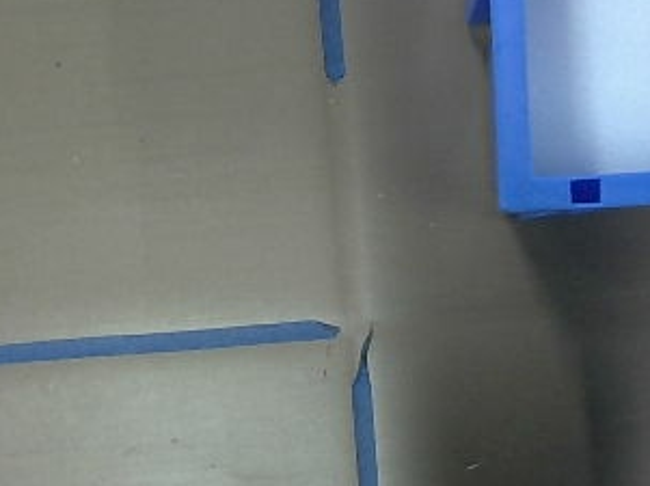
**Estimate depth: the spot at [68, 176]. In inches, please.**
Around 19.9 inches.

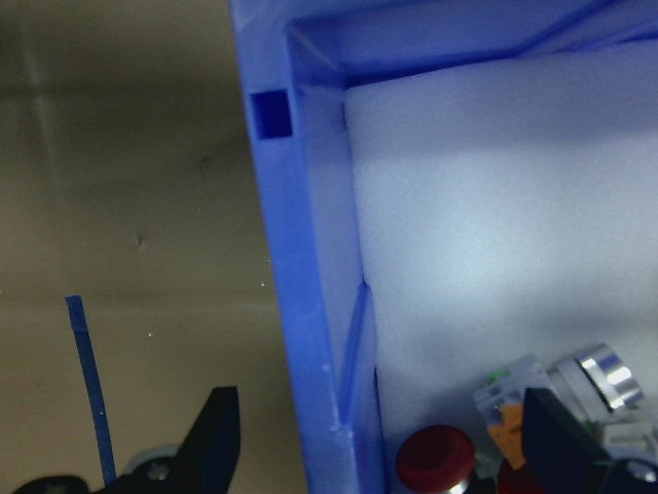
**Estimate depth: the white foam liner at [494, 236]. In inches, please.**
Around 8.6 inches.

